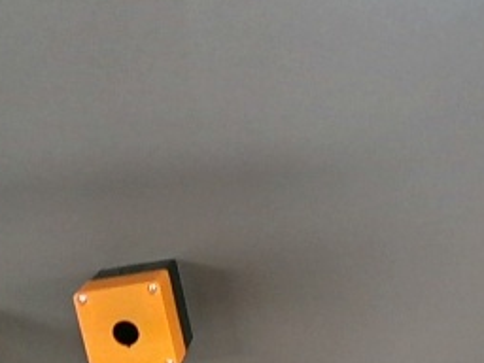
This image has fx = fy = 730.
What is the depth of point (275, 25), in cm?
59.6
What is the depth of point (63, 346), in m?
0.660
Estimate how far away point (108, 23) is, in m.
0.604
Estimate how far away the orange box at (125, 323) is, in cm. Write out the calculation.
True span ≈ 8.5 cm
Edge pixels: (82, 332), (186, 312)
Span in the image = √((186 - 82)² + (332 - 312)²) = 106 px
Depth = focal length × true span / span in the image = 730 × 8.5 / 106 = 58.5 cm
